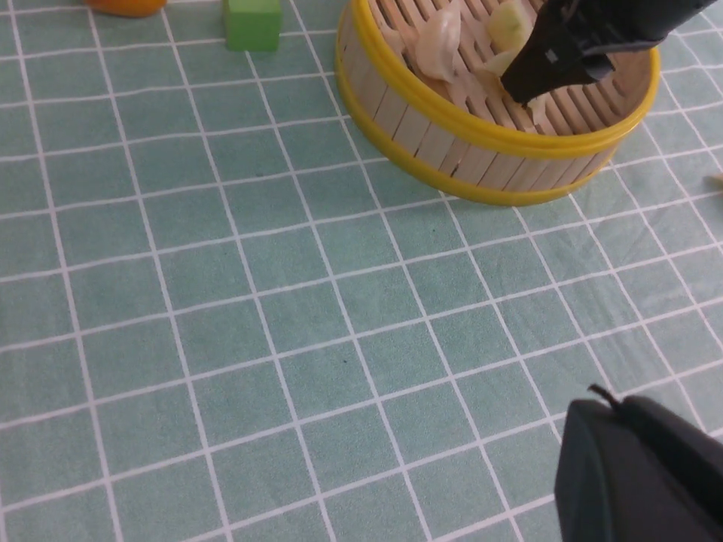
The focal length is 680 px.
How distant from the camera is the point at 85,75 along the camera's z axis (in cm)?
43.4

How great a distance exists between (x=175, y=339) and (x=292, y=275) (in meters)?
0.079

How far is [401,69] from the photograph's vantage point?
41.8 cm

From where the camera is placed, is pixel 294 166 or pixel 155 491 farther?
pixel 294 166

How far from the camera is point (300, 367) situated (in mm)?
377

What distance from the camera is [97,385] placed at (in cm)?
34.3

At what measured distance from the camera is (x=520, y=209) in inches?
18.86

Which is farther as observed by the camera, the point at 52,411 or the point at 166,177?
the point at 166,177

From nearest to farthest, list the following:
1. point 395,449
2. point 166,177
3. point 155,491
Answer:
point 155,491 < point 395,449 < point 166,177

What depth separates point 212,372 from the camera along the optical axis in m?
0.362

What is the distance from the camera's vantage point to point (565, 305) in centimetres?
44.9

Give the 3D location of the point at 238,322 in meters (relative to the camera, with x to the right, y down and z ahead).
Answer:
(-0.069, 0.029, 0.380)

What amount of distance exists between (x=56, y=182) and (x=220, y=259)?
0.340 ft

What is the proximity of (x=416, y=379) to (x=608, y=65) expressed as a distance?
0.221 m

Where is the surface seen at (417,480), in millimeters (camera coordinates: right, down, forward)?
(30, 112, 363)

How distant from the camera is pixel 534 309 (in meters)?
0.441

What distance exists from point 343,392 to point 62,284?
6.40 inches

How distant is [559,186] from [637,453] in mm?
401

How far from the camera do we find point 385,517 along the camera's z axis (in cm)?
34.9

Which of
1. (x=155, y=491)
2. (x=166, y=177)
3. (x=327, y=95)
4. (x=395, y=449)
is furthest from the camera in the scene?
(x=327, y=95)

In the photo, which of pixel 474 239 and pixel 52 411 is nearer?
pixel 52 411

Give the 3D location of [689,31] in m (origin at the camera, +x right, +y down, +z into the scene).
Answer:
(0.306, -0.224, 0.648)

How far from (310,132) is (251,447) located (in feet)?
0.718
